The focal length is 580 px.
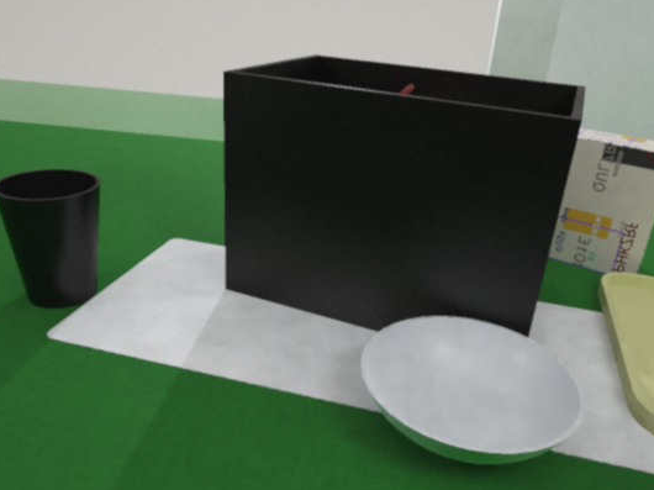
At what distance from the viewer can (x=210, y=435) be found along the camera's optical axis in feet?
1.356

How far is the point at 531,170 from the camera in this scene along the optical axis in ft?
1.450

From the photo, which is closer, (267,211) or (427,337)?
(427,337)

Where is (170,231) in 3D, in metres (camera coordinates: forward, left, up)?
(0.735, 0.198, 0.017)

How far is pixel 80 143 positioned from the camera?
42.16 inches

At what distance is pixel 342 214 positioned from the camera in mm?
520

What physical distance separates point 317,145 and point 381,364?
195 mm

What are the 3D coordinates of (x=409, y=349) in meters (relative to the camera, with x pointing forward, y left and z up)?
(0.484, -0.069, -0.088)

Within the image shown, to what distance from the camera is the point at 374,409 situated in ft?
1.471

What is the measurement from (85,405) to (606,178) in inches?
23.16

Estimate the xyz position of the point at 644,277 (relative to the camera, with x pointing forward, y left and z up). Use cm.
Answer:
(66.1, -36.3, -3.7)

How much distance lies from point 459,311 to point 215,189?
500mm

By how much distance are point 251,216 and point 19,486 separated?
0.958ft

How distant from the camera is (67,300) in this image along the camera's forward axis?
0.552 metres

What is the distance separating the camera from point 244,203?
21.94 inches

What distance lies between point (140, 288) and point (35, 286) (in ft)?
0.319

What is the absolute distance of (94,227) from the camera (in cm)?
54.7

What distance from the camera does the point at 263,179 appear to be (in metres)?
0.540

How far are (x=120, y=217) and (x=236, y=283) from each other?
0.840 ft

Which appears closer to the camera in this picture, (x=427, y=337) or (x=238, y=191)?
(x=427, y=337)
